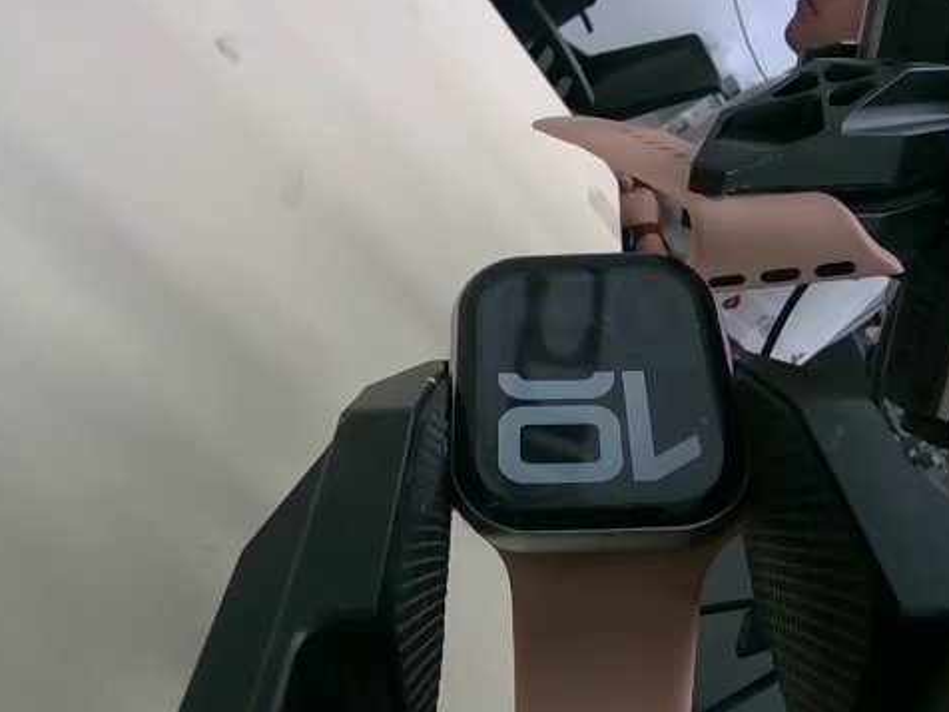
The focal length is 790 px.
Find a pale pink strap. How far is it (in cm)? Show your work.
Location: (603, 623)
Opposite edges: (517, 675), (692, 667)
Apparent size = √((692 - 517)² + (675 - 667)²) = 175 px
Actual size ≈ 2.1 cm
Depth = focal length · actual size / apparent size = 790 · 2.1 / 175 = 9.5 cm
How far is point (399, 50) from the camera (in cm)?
38.0
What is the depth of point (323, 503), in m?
0.067
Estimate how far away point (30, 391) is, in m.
0.136
